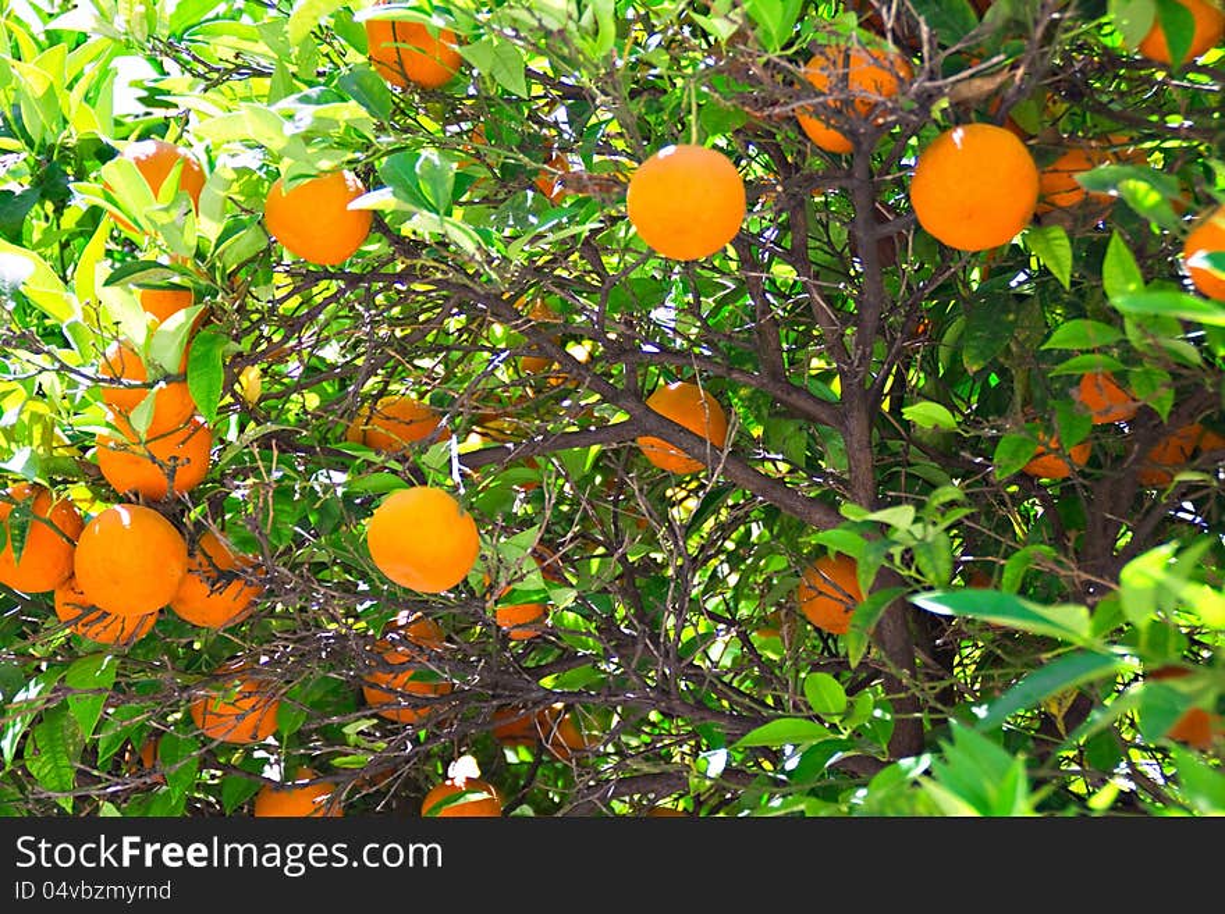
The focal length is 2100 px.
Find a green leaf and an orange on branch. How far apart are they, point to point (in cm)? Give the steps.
Green leaf: at (1011, 612), depth ≈ 93.1 cm
Orange on branch: at (975, 187), depth ≈ 121.3 cm
Difference across the image ≈ 22.7 cm
Depth difference = 121.3 - 93.1 = 28.2 cm
Straight-line distance = sqrt(difference across the image^2 + depth difference^2) = sqrt(22.7^2 + 28.2^2) = 36.2 cm
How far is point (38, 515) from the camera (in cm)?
148.1
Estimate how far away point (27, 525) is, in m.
1.481
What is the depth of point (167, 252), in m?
1.411
